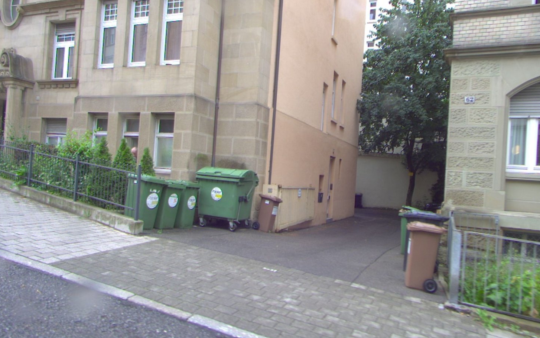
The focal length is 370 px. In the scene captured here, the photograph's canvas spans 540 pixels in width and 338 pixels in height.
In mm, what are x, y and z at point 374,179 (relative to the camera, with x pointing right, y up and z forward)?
(8015, -786, 27297)

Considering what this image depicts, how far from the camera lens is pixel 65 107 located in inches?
499

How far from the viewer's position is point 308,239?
9.62 meters

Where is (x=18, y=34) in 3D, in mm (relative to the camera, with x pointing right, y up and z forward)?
(-8910, 4611, 13921)

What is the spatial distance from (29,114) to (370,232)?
1274 cm

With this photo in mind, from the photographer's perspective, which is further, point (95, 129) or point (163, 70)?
point (95, 129)

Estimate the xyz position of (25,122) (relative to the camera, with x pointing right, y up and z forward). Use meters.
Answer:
(-8.33, 1.52, 13.32)

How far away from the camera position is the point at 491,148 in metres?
7.28

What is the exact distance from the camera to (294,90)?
11967 mm

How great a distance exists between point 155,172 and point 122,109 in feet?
8.53

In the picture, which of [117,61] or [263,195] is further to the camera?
[117,61]

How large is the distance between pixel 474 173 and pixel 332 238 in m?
4.48

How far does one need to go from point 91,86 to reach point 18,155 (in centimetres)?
266

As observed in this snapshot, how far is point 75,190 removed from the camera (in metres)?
8.41

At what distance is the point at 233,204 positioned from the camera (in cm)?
870

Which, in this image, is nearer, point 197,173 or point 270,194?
point 197,173

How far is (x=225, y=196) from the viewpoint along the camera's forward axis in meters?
8.81

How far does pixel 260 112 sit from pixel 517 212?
21.0ft

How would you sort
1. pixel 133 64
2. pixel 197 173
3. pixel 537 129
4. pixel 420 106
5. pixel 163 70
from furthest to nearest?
pixel 420 106
pixel 133 64
pixel 163 70
pixel 197 173
pixel 537 129

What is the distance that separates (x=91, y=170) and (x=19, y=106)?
711cm

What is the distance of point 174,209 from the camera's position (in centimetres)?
809

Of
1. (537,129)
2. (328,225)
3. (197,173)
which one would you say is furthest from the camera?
(328,225)

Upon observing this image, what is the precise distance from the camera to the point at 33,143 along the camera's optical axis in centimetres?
1101
